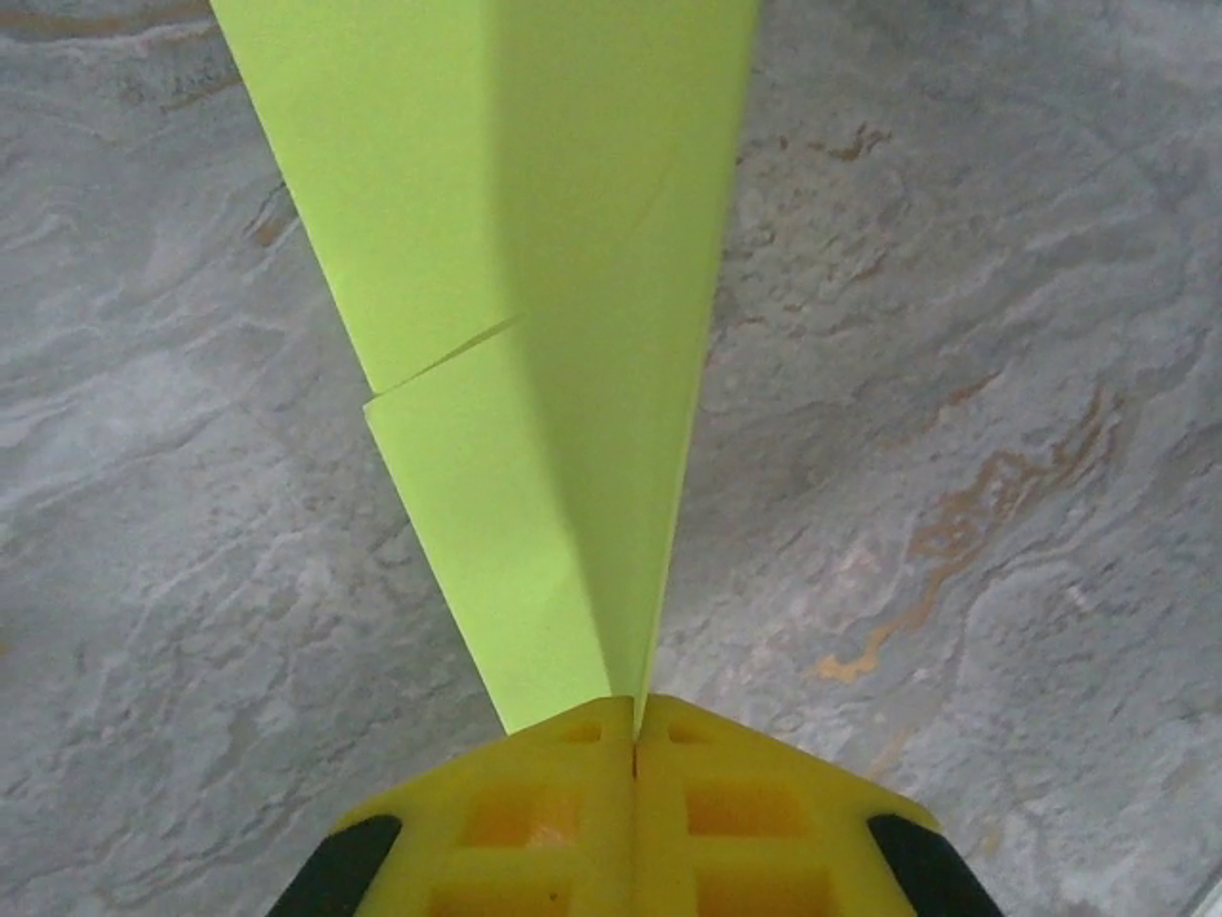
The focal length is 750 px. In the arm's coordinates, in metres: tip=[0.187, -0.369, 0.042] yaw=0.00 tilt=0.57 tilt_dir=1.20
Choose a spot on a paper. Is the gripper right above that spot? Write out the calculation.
Paper: pixel (506, 170)
Spot straight below the gripper: (594, 696)
Error right in the image ≈ -0.015 m
Error up in the image ≈ 0.078 m
Image right, in the arm's axes = (cos(yaw), sin(yaw)) = (cos(0.00), sin(0.00)) = (1.000, 0.000)
Image up, in the arm's axes = (-sin(yaw), cos(yaw)) = (0.000, 1.000)
Move = error right × image right + error up × image up = -0.015 × (1.000, 0.000) + 0.078 × (0.000, 1.000) = (-0.015, 0.078) m
Goal = tip + move = (0.187, -0.369) + (-0.015, 0.078) = (0.172, -0.291) m
Distance to move = √((-0.015)² + 0.078²) = 0.079 m
Lined up (within 0.02 m)? 0.079 ≥ 0.02, so no
